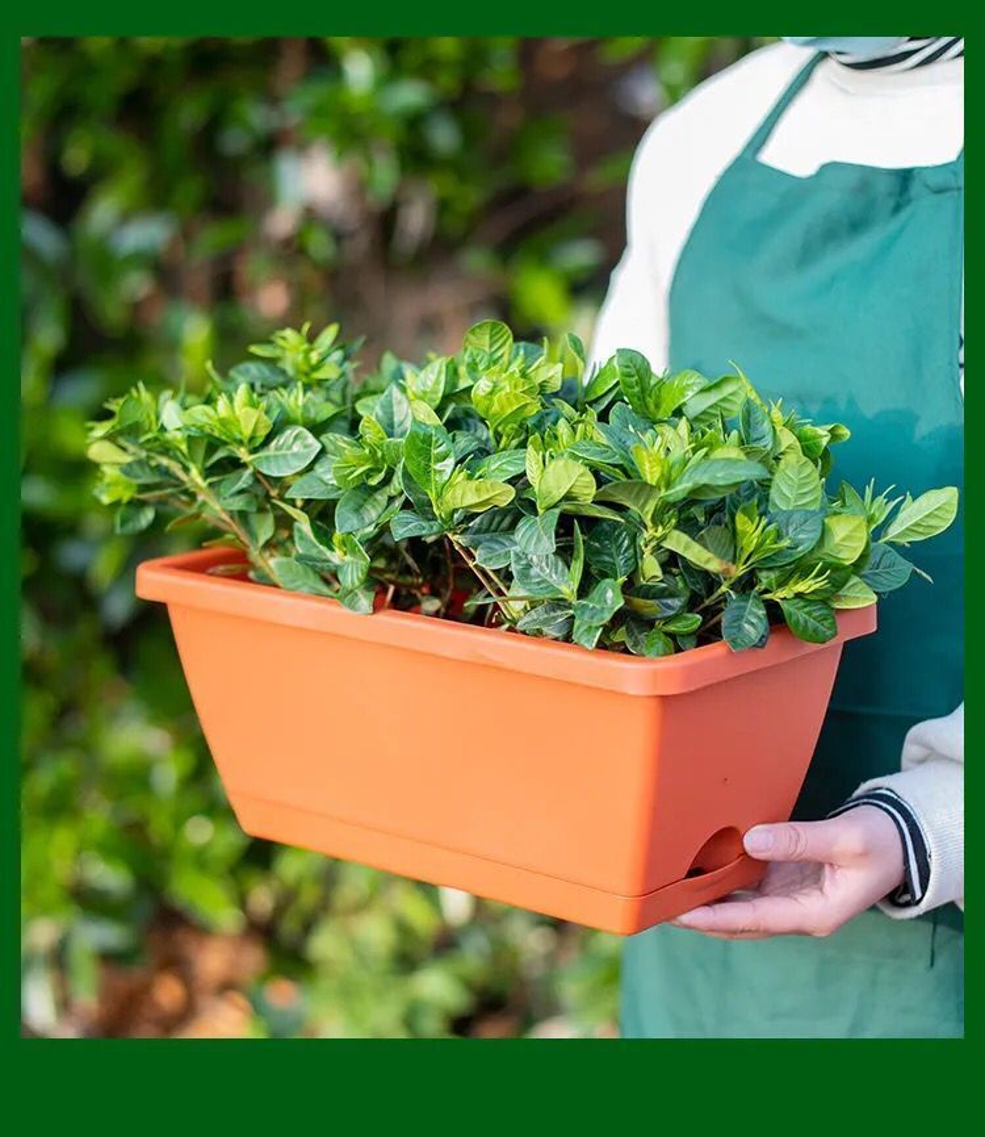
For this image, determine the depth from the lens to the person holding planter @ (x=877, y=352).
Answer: about 1288 millimeters
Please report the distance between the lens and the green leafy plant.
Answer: about 1121 millimeters
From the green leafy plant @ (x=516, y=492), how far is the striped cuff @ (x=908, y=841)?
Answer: about 323 millimeters
